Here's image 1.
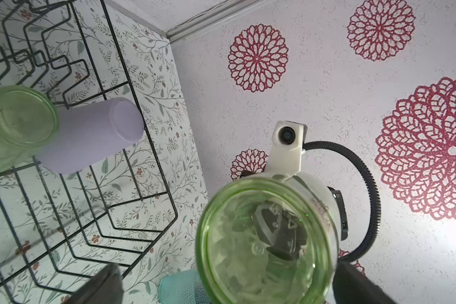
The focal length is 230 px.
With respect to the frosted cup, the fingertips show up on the right side of the frame.
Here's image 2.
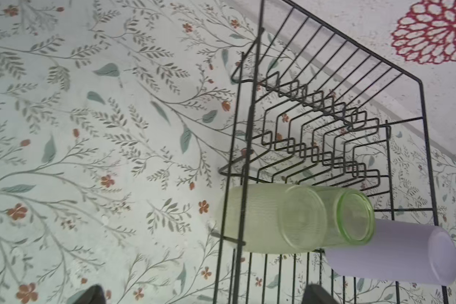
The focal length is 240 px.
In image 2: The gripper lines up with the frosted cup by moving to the right.
